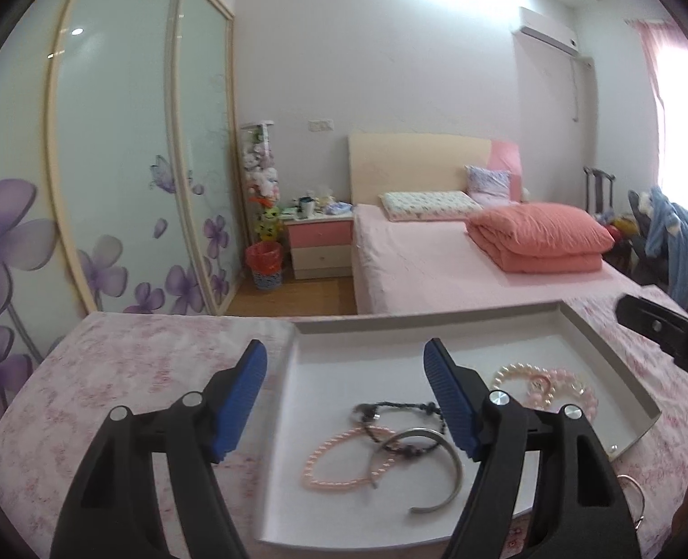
> What's the camera depth reading for the point at (324,329)?
27cm, roughly.
> How far is the point at (307,254) from where the picture was taken?
Around 192cm.
> Which of the two, the point at (337,89) or the point at (227,428), is further from the camera?
I think the point at (337,89).
> closer one? the point at (194,313) / the point at (331,155)
The point at (194,313) is the nearer one.
> Is the point at (438,137) less than 140cm away from where the picture was taken? Yes or no?
no
> What's the straight distance from the point at (438,137) over to the point at (331,155)?
It's about 84cm.
